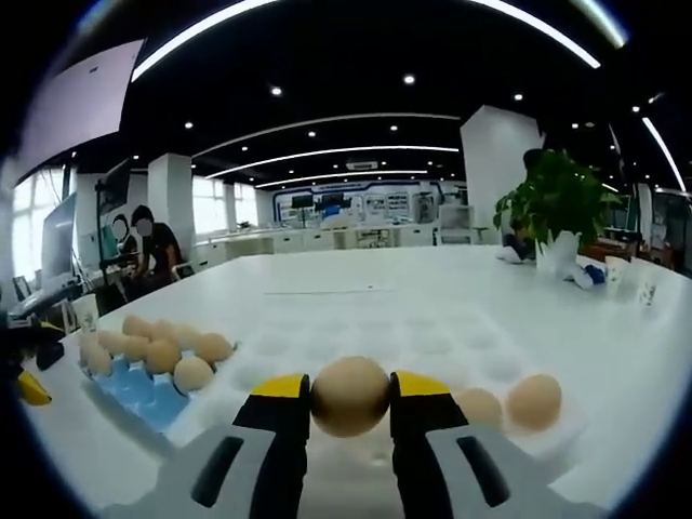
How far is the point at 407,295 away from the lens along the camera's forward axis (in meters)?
0.43

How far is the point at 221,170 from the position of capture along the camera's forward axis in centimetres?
475.5

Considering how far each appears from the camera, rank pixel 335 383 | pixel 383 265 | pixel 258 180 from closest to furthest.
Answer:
pixel 335 383, pixel 383 265, pixel 258 180

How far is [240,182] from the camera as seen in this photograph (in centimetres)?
524.9

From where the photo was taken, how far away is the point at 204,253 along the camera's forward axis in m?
2.95

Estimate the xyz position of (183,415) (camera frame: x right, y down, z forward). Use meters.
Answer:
(-0.123, 0.109, 0.108)

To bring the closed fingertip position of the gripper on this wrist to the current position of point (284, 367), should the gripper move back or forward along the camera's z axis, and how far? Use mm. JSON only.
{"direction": "forward", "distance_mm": 59}

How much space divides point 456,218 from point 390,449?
3.05 meters

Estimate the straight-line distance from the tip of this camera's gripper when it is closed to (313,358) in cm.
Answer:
9.4

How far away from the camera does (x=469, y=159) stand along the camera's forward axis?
3238 mm

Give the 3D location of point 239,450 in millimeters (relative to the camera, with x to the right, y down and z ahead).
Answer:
(-32, 53, 45)

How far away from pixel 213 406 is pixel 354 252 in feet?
2.90

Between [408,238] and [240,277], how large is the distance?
2.29 metres

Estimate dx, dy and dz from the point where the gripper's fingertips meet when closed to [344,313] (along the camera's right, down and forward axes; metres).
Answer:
(-0.020, 0.019, 0.247)

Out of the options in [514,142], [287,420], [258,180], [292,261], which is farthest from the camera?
[258,180]

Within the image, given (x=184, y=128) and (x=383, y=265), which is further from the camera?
(x=184, y=128)

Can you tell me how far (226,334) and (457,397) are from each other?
1.058 feet

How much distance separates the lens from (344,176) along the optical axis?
5.37 meters

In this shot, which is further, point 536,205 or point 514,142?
point 514,142

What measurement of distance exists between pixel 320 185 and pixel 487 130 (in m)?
4.07

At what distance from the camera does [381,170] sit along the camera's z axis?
17.323 feet

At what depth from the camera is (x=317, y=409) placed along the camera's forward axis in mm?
90

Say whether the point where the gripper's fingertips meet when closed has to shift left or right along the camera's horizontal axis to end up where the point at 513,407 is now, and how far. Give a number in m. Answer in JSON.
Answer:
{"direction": "right", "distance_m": 0.094}

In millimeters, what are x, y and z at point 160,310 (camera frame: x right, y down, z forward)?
(-440, 99, 390)

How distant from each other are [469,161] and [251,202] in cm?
501.6

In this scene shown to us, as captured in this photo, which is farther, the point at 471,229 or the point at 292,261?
the point at 471,229

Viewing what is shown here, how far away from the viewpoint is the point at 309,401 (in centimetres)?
9.1
